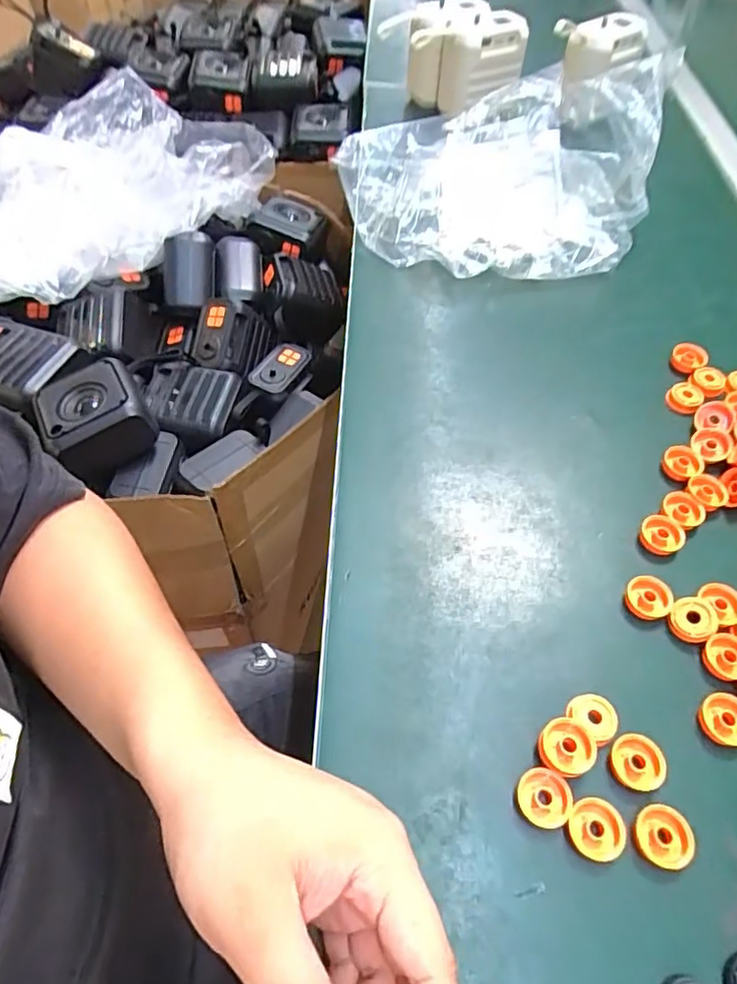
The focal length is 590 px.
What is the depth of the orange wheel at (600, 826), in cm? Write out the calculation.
Edges: (596, 797), (596, 863)
Real span ≈ 3.1 cm
Span in pixels = 863 − 797 = 66 px
Distance from the camera = focal length × real span / span in pixels = 590 × 3.1 / 66 = 27.7 cm
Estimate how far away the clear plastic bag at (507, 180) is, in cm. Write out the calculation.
Edges: (337, 171), (661, 135)
Real span ≈ 31.0 cm
Span in pixels = √((661 − 337)² + (171 − 135)²) = 326 px
Distance from the camera = focal length × real span / span in pixels = 590 × 31.0 / 326 = 56.1 cm
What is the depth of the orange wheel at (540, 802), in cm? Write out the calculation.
Edges: (544, 767), (544, 830)
Real span ≈ 3.1 cm
Span in pixels = 830 − 767 = 63 px
Distance from the camera = focal length × real span / span in pixels = 590 × 3.1 / 63 = 29.0 cm
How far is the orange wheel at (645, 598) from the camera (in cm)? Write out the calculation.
Edges: (623, 598), (674, 598)
Real span ≈ 3.0 cm
Span in pixels = 674 − 623 = 51 px
Distance from the camera = focal length × real span / span in pixels = 590 × 3.0 / 51 = 34.7 cm
